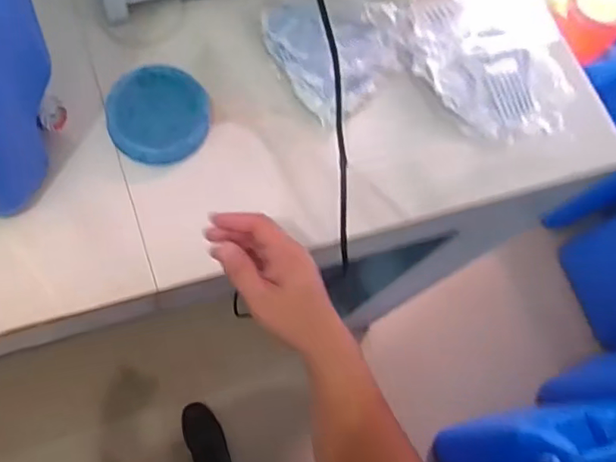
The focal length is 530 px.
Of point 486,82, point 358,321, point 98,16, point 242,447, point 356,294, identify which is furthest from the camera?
point 358,321

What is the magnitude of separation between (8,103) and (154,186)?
0.20 m

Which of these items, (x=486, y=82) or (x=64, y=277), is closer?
(x=64, y=277)

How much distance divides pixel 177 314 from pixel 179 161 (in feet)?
2.75

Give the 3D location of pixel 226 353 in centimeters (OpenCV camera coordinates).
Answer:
(-21.7, 32.1, 136.0)

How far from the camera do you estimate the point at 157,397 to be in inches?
54.22

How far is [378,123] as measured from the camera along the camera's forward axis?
676 mm

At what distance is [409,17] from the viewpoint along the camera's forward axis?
2.390 feet

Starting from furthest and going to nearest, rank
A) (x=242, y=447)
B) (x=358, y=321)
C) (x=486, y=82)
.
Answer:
(x=358, y=321)
(x=242, y=447)
(x=486, y=82)

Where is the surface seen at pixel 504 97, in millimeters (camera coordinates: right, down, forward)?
(219, -152, 725)

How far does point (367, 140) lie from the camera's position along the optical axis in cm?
68.0

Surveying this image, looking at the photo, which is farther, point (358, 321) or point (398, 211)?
point (358, 321)

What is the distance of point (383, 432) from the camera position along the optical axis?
0.45 meters

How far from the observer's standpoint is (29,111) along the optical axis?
47.3 cm

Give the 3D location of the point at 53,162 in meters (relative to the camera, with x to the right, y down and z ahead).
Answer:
(-0.295, -0.081, 0.582)

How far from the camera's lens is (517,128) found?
0.71 meters

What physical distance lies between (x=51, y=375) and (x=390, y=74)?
115.6 centimetres

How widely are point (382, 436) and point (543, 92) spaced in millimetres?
489

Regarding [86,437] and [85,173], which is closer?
[85,173]

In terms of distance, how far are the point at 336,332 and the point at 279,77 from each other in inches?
14.00

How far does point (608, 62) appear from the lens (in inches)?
62.69

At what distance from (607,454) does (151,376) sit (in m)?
1.01

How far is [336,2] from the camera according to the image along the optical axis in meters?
0.71
